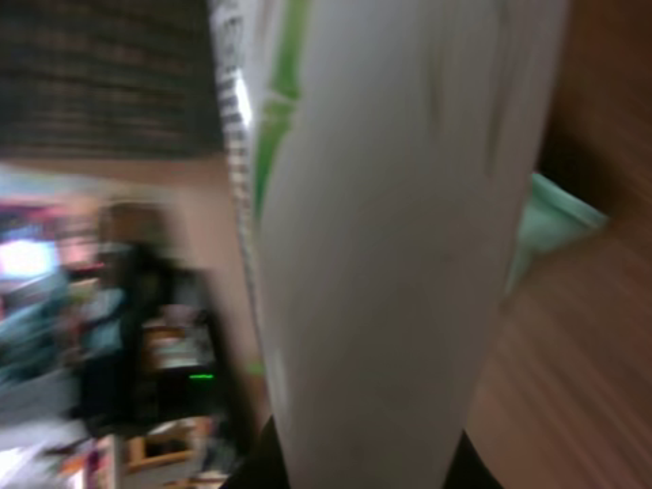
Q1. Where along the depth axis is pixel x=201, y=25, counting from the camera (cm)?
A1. 44.5

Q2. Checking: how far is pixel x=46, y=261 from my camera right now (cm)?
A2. 239.3

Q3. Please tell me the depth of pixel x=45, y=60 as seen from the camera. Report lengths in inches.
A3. 16.0

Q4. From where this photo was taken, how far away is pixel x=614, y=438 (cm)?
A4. 16.8

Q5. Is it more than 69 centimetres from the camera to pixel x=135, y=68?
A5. no

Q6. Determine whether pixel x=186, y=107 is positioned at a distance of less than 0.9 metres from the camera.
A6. yes

